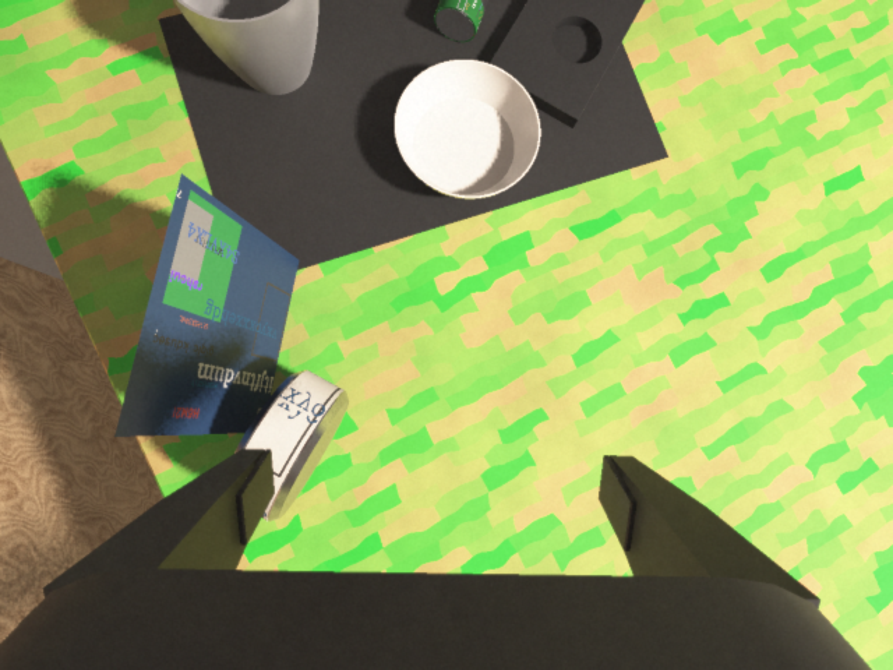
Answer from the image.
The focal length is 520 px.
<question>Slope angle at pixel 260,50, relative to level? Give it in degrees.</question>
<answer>83</answer>
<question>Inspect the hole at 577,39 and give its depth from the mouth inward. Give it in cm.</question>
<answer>1</answer>
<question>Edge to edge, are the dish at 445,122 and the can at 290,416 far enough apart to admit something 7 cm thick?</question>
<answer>Yep.</answer>
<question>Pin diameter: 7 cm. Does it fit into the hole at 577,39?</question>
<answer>Nope.</answer>
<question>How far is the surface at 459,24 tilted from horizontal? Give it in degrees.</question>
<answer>90</answer>
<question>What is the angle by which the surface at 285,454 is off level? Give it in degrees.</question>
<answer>1</answer>
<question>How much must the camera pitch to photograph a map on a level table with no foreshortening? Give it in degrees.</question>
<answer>9</answer>
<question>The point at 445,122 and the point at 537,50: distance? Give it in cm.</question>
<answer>9</answer>
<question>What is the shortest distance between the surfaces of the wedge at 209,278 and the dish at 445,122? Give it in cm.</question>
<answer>10</answer>
